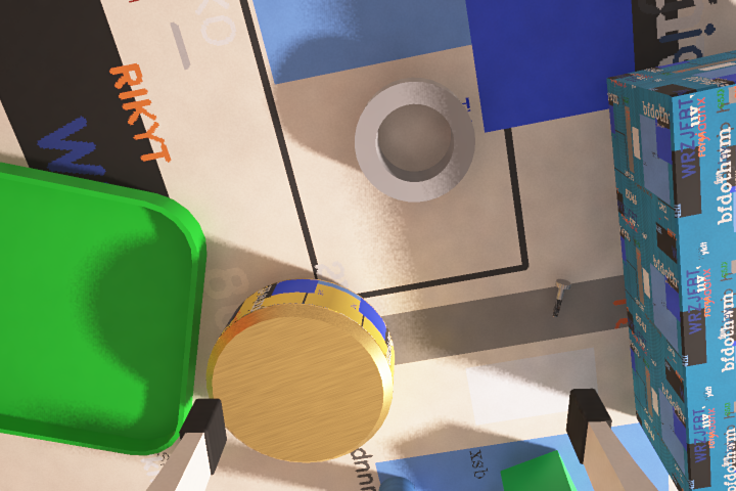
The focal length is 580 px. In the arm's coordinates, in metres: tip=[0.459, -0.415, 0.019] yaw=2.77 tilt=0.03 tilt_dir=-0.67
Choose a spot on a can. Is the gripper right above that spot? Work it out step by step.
Can: pixel (304, 371)
Going straight down, the gripper lands at: (401, 265)
Gap right in the picture ≈ -0.043 m
Gap up in the picture ≈ -0.036 m
Picture right, in the arm's axes = (cos(yaw), sin(yaw)) = (cos(2.77), sin(2.77)) = (-0.932, 0.363)
Picture up, in the arm's axes = (-sin(yaw), cos(yaw)) = (-0.363, -0.932)
Move = gap right × picture right + gap up × picture up = -0.043 × (-0.932, 0.363) + (-0.036) × (-0.363, -0.932) = (0.053, 0.018) m
Target = tip + move = (0.459, -0.415) + (0.053, 0.018) = (0.512, -0.397) m
Length of the move = √(0.053² + 0.018²) = 0.056 m
Lined up (within 0.02 m)? 0.056 ≥ 0.02, so no
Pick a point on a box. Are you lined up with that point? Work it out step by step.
Box: pixel (734, 263)
Going straight down, the gripper lands at: (401, 265)
Gap right in the picture ≈ 0.119 m
Gap up in the picture ≈ 0.027 m
Picture right, in the arm's axes = (cos(yaw), sin(yaw)) = (cos(2.77), sin(2.77)) = (-0.932, 0.363)
Picture up, in the arm's axes = (-sin(yaw), cos(yaw)) = (-0.363, -0.932)
Move = gap right × picture right + gap up × picture up = 0.119 × (-0.932, 0.363) + 0.027 × (-0.363, -0.932) = (-0.121, 0.018) m
Target = tip + move = (0.459, -0.415) + (-0.121, 0.018) = (0.338, -0.397) m
Length of the move = √((-0.121)² + 0.018²) = 0.122 m
Lined up (within 0.02 m)? 0.122 ≥ 0.02, so no
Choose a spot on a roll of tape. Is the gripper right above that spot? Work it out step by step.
Roll of tape: pixel (426, 178)
Going straight down, the gripper lands at: (401, 265)
Gap right in the picture ≈ 0.012 m
Gap up in the picture ≈ 0.047 m
Picture right, in the arm's axes = (cos(yaw), sin(yaw)) = (cos(2.77), sin(2.77)) = (-0.932, 0.363)
Picture up, in the arm's axes = (-sin(yaw), cos(yaw)) = (-0.363, -0.932)
Move = gap right × picture right + gap up × picture up = 0.012 × (-0.932, 0.363) + 0.047 × (-0.363, -0.932) = (-0.028, -0.039) m
Target = tip + move = (0.459, -0.415) + (-0.028, -0.039) = (0.431, -0.454) m
Length of the move = √((-0.028)² + (-0.039)²) = 0.048 m
Lined up (within 0.02 m)? 0.048 ≥ 0.02, so no
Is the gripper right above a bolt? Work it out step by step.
Bolt: pixel (562, 287)
Going straight down, the gripper lands at: (401, 265)
Gap right in the picture ≈ 0.075 m
Gap up in the picture ≈ -0.009 m
Picture right, in the arm's axes = (cos(yaw), sin(yaw)) = (cos(2.77), sin(2.77)) = (-0.932, 0.363)
Picture up, in the arm's axes = (-sin(yaw), cos(yaw)) = (-0.363, -0.932)
Move = gap right × picture right + gap up × picture up = 0.075 × (-0.932, 0.363) + (-0.009) × (-0.363, -0.932) = (-0.067, 0.036) m
Target = tip + move = (0.459, -0.415) + (-0.067, 0.036) = (0.392, -0.379) m
Length of the move = √((-0.067)² + 0.036²) = 0.076 m
Lined up (within 0.02 m)? 0.076 ≥ 0.02, so no
